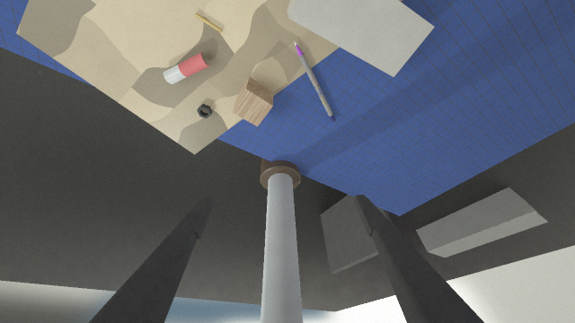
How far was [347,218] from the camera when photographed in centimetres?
150.4

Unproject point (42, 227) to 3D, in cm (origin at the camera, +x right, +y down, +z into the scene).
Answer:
(-219.1, 59.1, 177.8)

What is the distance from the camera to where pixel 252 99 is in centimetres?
27.7

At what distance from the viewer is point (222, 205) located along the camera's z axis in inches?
64.41

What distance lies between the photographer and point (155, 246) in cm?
211.8

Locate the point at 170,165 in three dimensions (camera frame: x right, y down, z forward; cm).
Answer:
(-77.1, 2.7, 130.6)

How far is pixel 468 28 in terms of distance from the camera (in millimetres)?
265

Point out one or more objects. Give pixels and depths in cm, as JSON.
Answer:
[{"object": "nut", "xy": [202, 113], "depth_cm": 33.2}, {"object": "pen", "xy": [314, 82], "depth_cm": 30.0}, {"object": "battery", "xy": [186, 68], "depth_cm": 27.0}, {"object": "block", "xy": [253, 102], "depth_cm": 28.1}]

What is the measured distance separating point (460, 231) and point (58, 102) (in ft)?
9.556

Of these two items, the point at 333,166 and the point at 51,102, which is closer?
the point at 333,166

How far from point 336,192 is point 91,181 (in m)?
1.770

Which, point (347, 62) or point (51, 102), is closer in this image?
point (347, 62)

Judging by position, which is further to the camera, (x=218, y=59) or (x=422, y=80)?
(x=422, y=80)

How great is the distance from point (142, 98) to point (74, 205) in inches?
77.91

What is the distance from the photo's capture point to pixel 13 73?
2.892 feet

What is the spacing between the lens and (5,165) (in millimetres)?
1255

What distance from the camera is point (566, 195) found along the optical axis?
5.628ft

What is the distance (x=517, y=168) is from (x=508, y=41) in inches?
71.45
